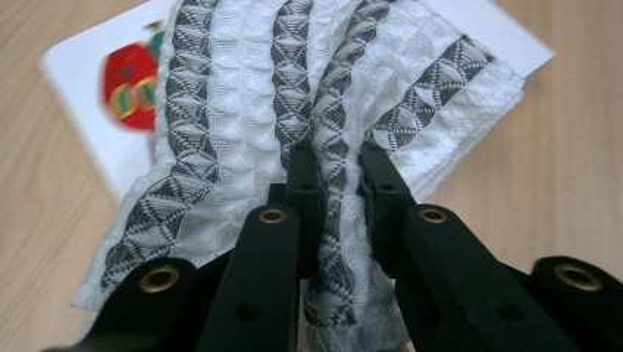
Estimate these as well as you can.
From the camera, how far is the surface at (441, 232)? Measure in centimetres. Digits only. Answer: 6.8
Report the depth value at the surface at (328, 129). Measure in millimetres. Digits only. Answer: 100
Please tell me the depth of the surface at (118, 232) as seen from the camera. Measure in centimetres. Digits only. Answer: 9.3
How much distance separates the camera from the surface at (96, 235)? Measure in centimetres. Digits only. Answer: 11.5
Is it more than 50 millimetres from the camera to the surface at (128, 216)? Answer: yes
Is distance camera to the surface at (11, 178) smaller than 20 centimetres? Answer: yes
